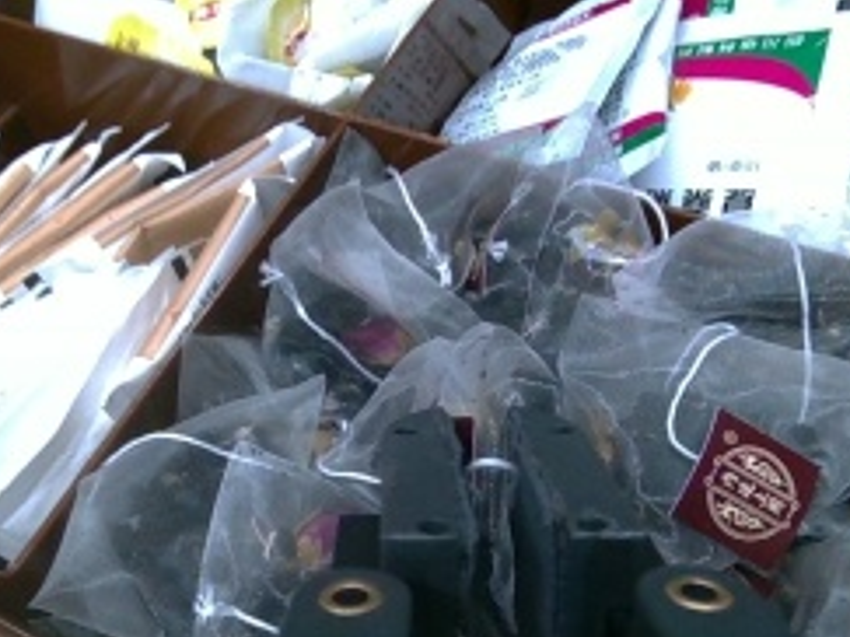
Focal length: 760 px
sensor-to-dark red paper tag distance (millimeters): 122
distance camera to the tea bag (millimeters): 113
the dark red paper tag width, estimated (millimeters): 19
